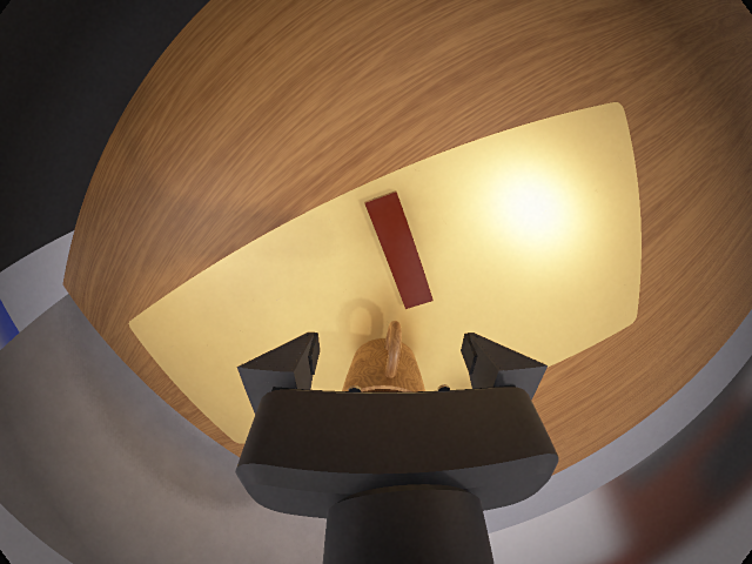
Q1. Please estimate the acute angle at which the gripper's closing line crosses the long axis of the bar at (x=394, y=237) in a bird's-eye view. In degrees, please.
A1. About 69 deg

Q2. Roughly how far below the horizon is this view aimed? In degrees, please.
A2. About 63 deg

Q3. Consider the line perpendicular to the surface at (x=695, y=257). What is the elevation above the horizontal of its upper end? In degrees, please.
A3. About 90 deg

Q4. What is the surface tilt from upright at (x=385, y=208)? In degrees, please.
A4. About 90 deg

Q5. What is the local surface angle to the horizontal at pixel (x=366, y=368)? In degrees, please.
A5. About 84 deg

